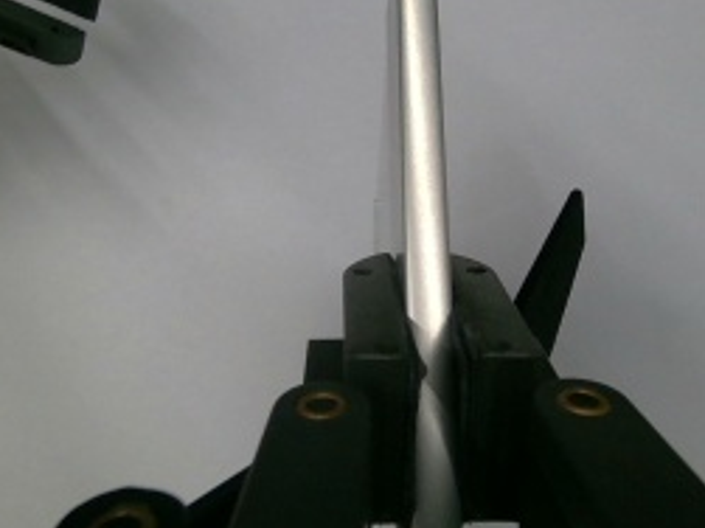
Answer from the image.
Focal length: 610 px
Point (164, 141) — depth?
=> 33.0cm.
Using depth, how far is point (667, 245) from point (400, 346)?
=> 23.9cm.
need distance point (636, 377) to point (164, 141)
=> 26.1cm.
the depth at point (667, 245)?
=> 27.5cm.
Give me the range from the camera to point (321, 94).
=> 32.4cm.
